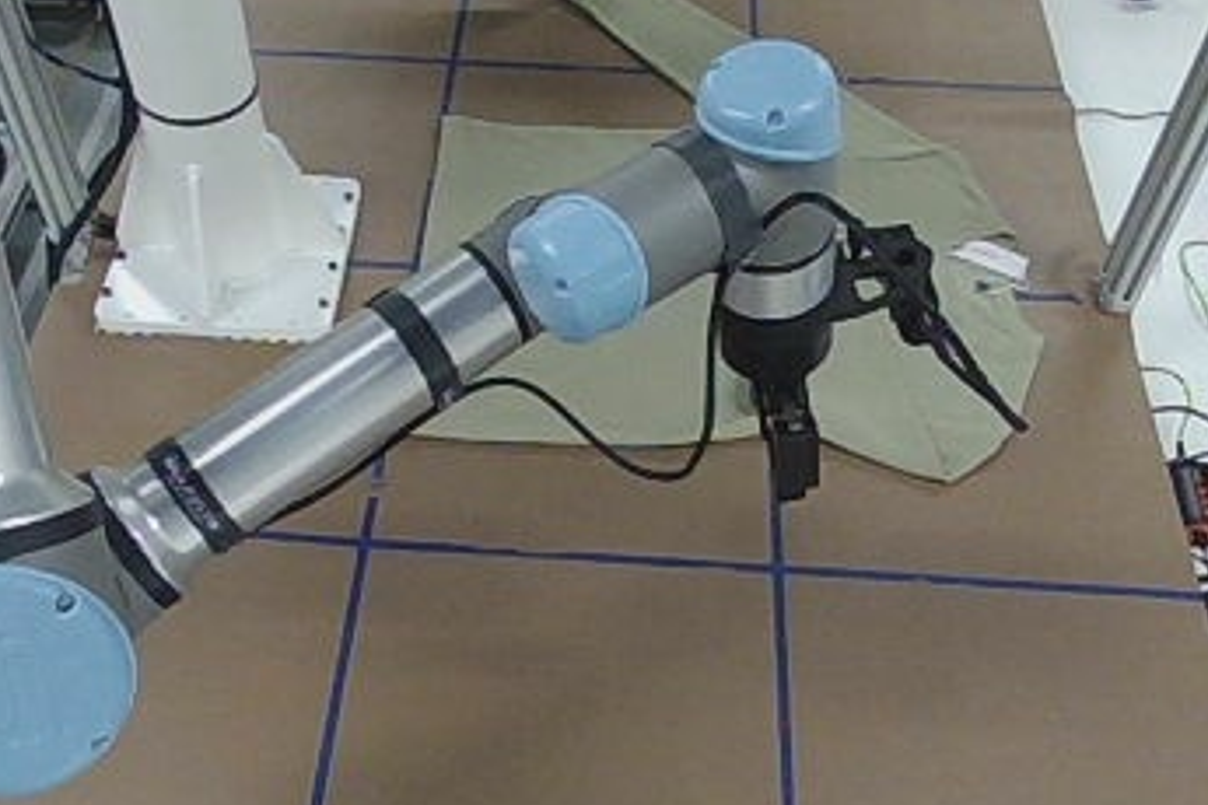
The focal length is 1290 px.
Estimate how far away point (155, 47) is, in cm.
120.5
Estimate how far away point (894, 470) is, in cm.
130.4
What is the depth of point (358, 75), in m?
1.69
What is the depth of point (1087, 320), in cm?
142.8
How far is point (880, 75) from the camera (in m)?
1.70
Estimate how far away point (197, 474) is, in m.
0.76
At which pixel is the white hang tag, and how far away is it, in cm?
(978, 253), 149.2 cm
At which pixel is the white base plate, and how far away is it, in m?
(222, 236), 1.381 m
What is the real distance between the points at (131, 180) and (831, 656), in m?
0.90
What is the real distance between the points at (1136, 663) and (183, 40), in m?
1.04
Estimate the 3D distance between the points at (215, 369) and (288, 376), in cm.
65.0
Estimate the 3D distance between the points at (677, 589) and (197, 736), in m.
0.46
